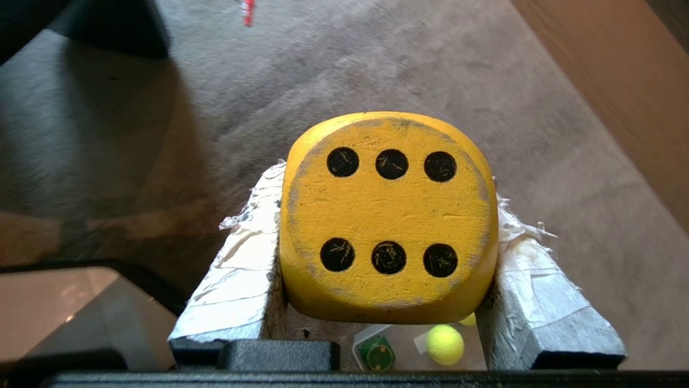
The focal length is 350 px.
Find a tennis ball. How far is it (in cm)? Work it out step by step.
Location: (443, 340)
Endpoints: (427, 344), (464, 344)
Apparent size = 464 - 427 = 37 px
Physical size ~ 6.5 cm
Depth = focal length * physical size / apparent size = 350 * 6.5 / 37 = 61.5 cm
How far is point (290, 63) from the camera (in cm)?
71.6
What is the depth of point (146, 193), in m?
0.65
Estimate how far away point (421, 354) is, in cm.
65.4
